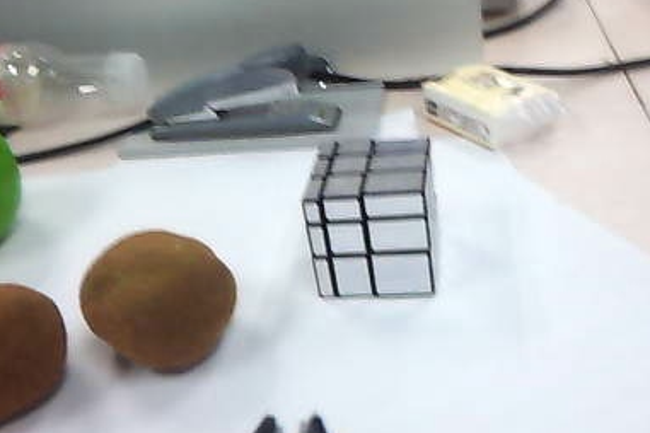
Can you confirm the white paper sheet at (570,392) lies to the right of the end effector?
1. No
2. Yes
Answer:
2
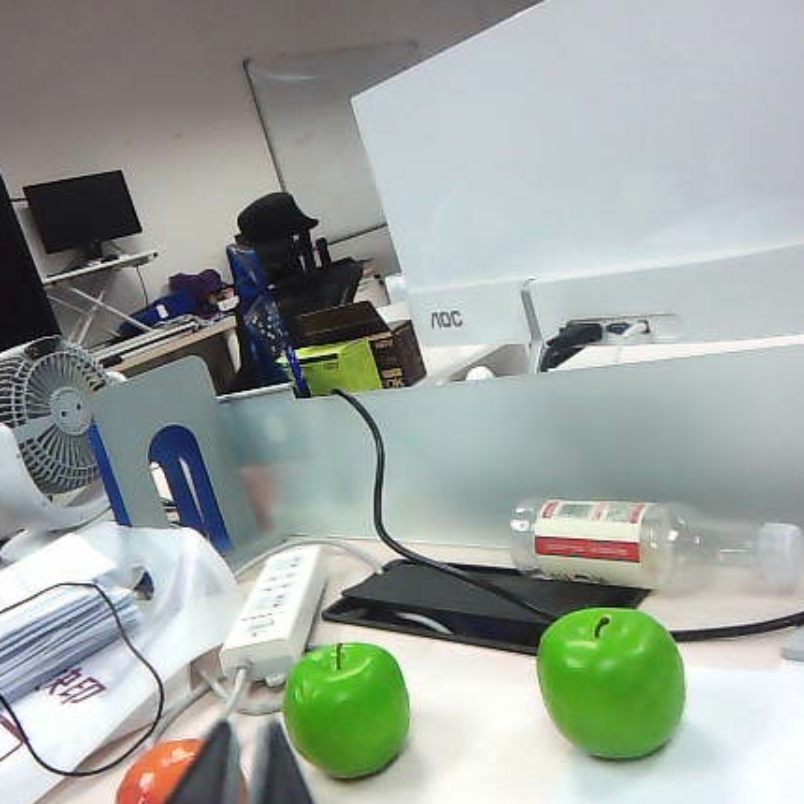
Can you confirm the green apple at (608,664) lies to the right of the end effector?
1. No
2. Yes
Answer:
2
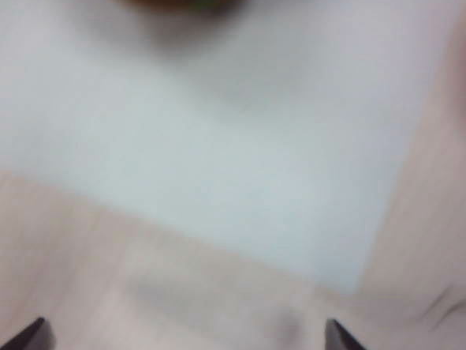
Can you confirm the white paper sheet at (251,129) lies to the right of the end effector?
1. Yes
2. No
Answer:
1
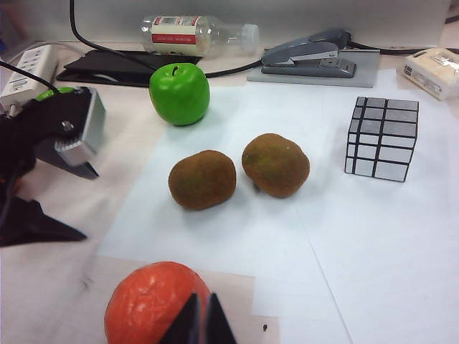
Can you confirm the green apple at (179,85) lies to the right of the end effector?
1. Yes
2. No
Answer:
2
